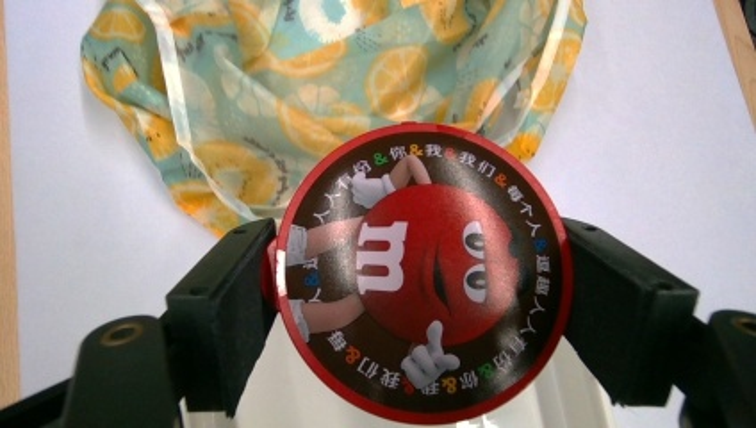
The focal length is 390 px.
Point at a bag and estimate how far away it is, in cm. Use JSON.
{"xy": [339, 81], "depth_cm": 24.1}
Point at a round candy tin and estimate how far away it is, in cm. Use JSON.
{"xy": [419, 271], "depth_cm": 8.2}
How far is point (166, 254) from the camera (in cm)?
21.0
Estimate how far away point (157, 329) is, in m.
0.064
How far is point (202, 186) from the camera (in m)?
0.202
